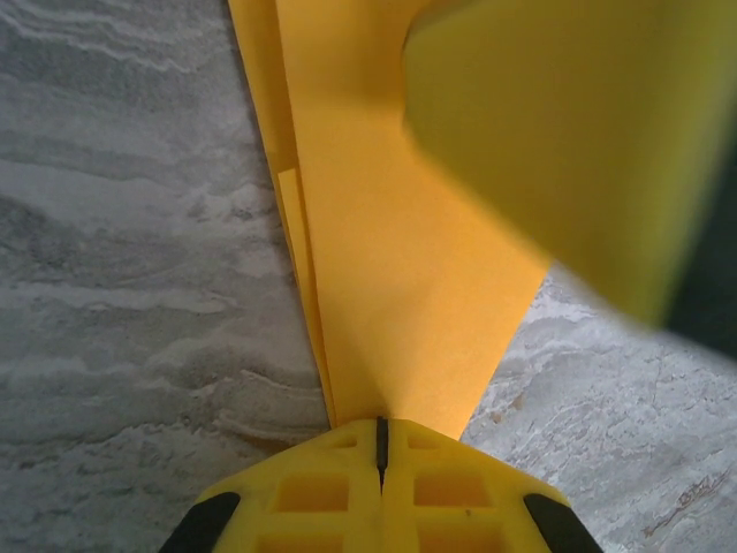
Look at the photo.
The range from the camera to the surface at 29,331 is 5.9 cm.
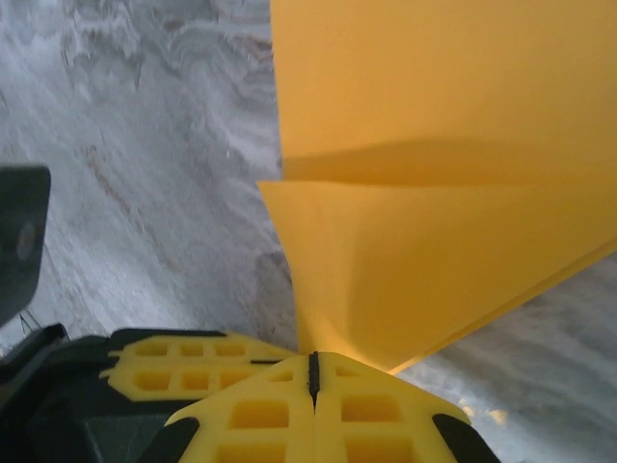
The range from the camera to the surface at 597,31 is 6.3 cm.
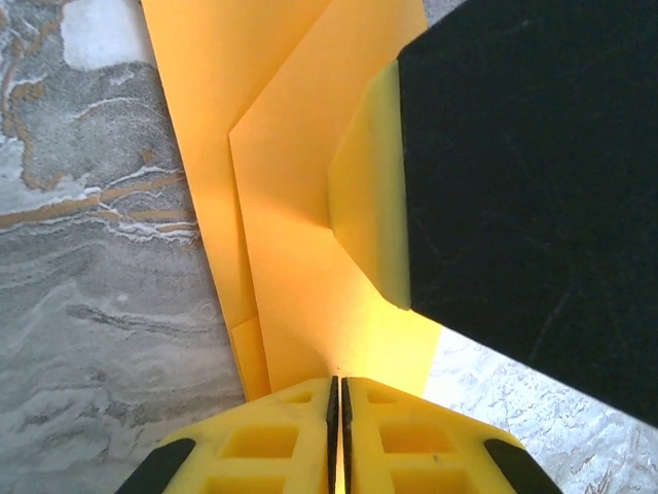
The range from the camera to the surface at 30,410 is 6.8 cm.
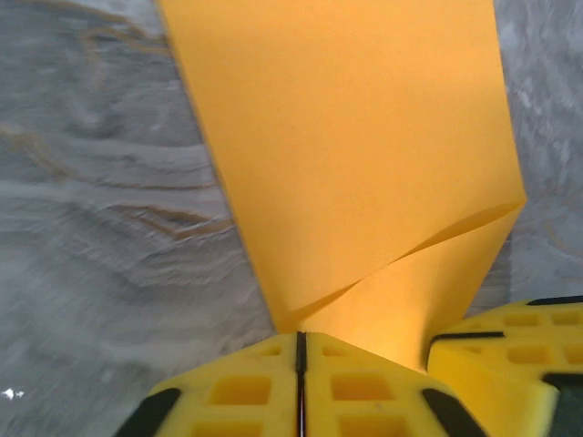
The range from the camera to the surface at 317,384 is 6.5 cm.
